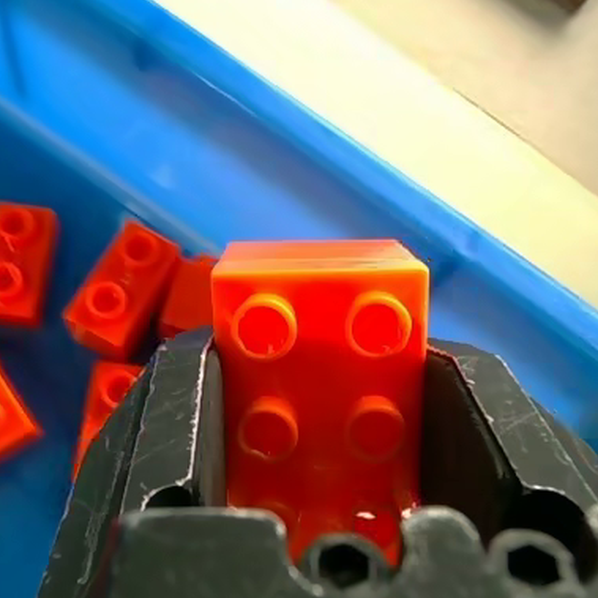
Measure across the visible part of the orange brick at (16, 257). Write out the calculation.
Actual size ≈ 3.2 cm
Edges: (3, 322), (27, 205)
Apparent size = √((27 - 3)² + (322 - 205)²) = 119 px
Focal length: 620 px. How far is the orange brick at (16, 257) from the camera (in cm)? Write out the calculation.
Depth = focal length · actual size / apparent size = 620 · 3.2 / 119 = 16.7 cm
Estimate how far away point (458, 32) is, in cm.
23.2
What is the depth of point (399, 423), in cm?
9.0
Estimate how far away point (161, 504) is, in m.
0.062
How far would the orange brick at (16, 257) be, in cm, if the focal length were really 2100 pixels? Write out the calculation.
Depth = focal length · actual size / apparent size = 2100 · 3.2 / 119 = 56.5 cm
